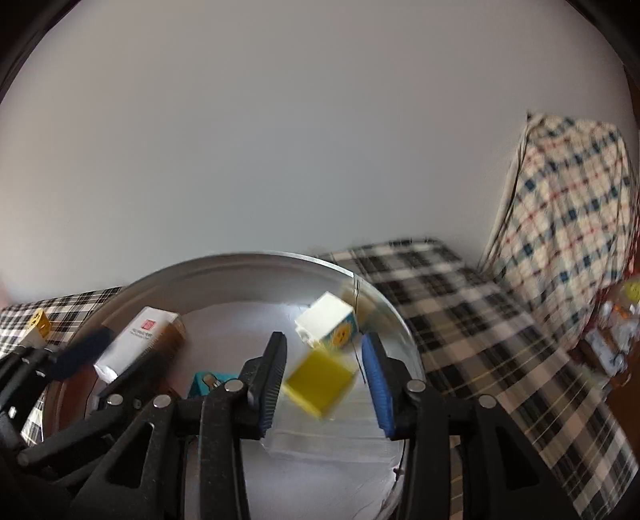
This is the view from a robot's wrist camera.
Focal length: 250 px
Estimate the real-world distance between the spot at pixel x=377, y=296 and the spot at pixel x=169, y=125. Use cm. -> It's about 32.1cm.
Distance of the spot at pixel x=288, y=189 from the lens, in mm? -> Looks like 312mm.
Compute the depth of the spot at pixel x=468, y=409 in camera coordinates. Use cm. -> The spot at pixel x=468, y=409 sits about 6.5cm away.
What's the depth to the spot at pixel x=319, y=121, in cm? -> The spot at pixel x=319, y=121 sits about 27.4cm away.
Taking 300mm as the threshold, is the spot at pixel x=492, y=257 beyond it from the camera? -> Yes
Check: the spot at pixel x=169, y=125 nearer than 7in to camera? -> No
